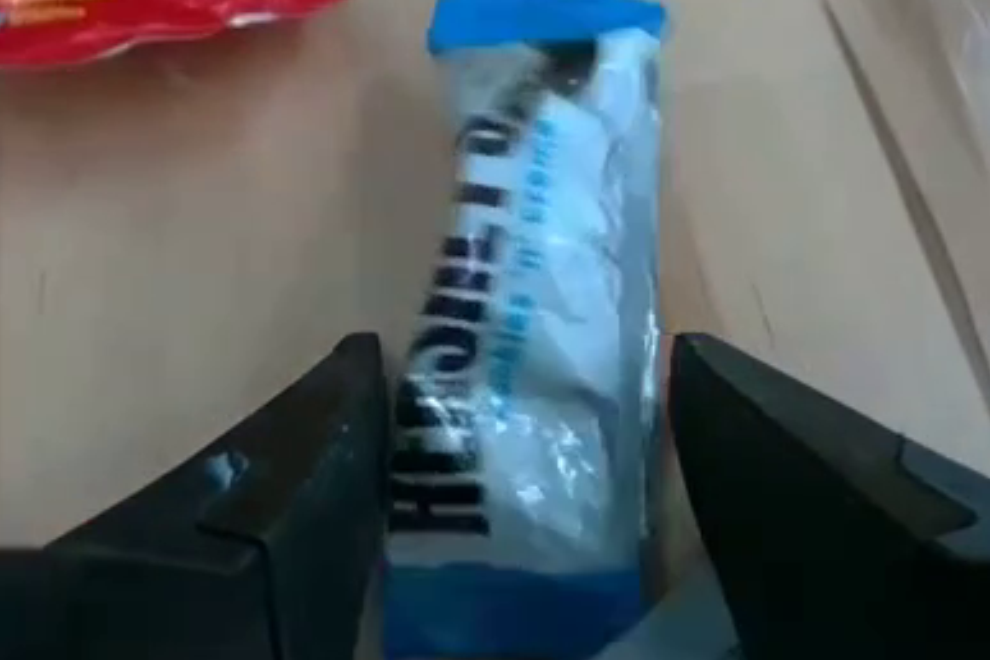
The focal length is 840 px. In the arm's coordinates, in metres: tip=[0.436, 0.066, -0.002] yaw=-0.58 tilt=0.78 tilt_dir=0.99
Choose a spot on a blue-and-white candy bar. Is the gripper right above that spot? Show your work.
Blue-and-white candy bar: at (528, 269)
Where the gripper would land: (553, 383)
Error right in the image ≈ -0.004 m
Error up in the image ≈ 0.009 m
Image right, in the arm's axes = (cos(yaw), sin(yaw)) = (cos(-0.58), sin(-0.58)) = (0.836, -0.548)
Image up, in the arm's axes = (-sin(yaw), cos(yaw)) = (0.548, 0.836)
Move = error right * image right + error up * image up = -0.004 * (0.836, -0.548) + 0.009 * (0.548, 0.836) = (0.002, 0.010) m
New position = tip + move = (0.436, 0.066) + (0.002, 0.010) = (0.438, 0.076) m
Length of the move = sqrt(0.002^2 + 0.010^2) = 0.010 m
Lined up (within 0.02 m)? 0.010 < 0.02, so yes
